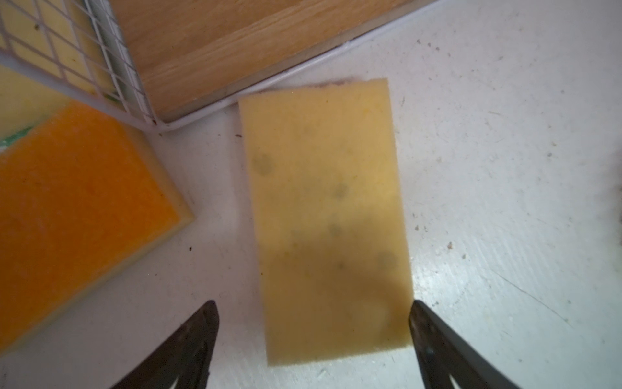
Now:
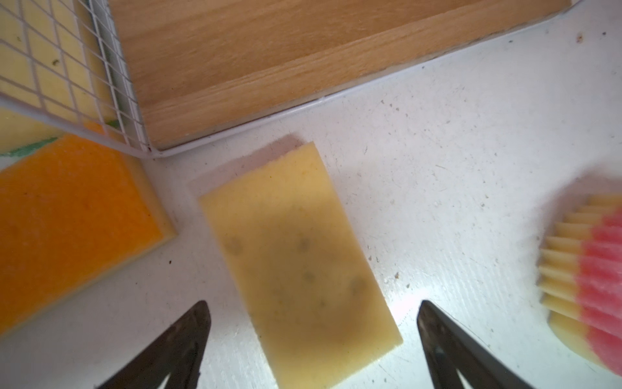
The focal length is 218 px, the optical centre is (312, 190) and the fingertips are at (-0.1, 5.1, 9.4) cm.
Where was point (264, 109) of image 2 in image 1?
[281, 61]
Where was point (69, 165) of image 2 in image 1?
[67, 145]
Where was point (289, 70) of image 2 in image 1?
[306, 10]
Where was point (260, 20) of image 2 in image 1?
out of view
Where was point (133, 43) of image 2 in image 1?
[124, 0]
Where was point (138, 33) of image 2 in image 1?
out of view
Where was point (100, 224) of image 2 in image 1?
[108, 209]
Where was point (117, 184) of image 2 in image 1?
[122, 162]
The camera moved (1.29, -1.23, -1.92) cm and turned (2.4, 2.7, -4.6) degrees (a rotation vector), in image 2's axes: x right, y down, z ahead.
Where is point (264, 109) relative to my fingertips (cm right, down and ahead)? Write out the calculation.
Same point in image 1: (281, 61)
Lens distortion: small
Without the rotation = (281, 61) rotated by (-2.4, -2.7, 4.6) degrees = (281, 70)
Shift in y = 70 - 109 = -39 px
Pixels from centre = 70 - 190 = -120 px
Depth = (focal length × move down - pixels from centre × move ahead) / shift = (218 × (-1.23) - (-120) × (-1.92)) / (-39) = (-268.14 - 230.4) / (-39) = -498.54 / (-39) = 12.8 cm
Right of the camera ≈ -2.9 cm
Down from the camera ≈ -4.5 cm
Offset = (right, down, depth) - fingertips = (-2.9, -4.5, 12.8) - (-0.1, 5.1, 9.4) = (-2.8, -9.6, 3.4) cm
Between the fingers? no
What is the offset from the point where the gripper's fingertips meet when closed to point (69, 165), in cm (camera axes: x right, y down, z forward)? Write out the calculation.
Same point in image 1: (67, 145)
Lens distortion: small
Without the rotation = (67, 145) rotated by (-2.4, -2.7, 4.6) degrees = (49, 131)
Shift in y = 131 - 165 = -34 px
Pixels from centre = 131 - 190 = -59 px
Depth = (focal length × move down - pixels from centre × move ahead) / shift = (218 × (-1.23) - (-59) × (-1.92)) / (-34) = (-268.14 - 113.28) / (-34) = -381.42 / (-34) = 11.2 cm
Right of the camera = (x - centre x) × depth / focal length = (69 - 312) × 11.2 / 218 = -12.5 cm
Down from the camera = (y - centre y) × depth / focal length = (165 - 190) × 11.2 / 218 = -1.3 cm
Offset = (right, down, depth) - fingertips = (-12.5, -1.3, 11.2) - (-0.1, 5.1, 9.4) = (-12.4, -6.4, 1.8) cm
Between the fingers? no
